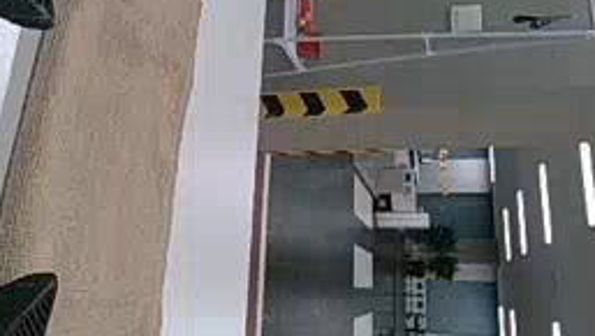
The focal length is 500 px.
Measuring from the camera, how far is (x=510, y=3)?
2134 mm

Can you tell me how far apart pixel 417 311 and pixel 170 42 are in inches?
543.43

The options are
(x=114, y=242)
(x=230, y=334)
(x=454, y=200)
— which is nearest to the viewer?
(x=114, y=242)

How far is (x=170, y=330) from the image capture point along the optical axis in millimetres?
409

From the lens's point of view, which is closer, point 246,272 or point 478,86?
point 246,272

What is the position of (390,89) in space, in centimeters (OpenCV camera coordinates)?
(39.4, -34.2, 220.7)

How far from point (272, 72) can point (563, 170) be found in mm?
6017

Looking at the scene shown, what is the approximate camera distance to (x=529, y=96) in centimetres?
208.0

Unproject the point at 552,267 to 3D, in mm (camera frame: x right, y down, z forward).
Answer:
(3836, 1502, 8023)

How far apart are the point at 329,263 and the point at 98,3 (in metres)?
5.140

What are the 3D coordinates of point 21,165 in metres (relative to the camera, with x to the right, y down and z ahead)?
(-0.144, -0.001, 0.250)

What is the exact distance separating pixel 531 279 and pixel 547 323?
1.368 m

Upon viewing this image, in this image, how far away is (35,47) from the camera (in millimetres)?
272

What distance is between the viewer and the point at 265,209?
326.9 centimetres

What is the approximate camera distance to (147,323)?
0.359 metres

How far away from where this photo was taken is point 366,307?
7472 millimetres

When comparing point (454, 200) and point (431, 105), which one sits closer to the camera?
point (431, 105)

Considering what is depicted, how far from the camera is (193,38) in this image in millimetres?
450

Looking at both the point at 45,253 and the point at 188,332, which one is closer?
the point at 45,253

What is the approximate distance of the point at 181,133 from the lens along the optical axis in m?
0.429

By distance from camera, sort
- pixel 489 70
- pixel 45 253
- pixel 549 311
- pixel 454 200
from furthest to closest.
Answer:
pixel 454 200, pixel 549 311, pixel 489 70, pixel 45 253

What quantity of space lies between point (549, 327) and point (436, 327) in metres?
5.267

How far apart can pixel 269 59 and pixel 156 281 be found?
6.643 feet
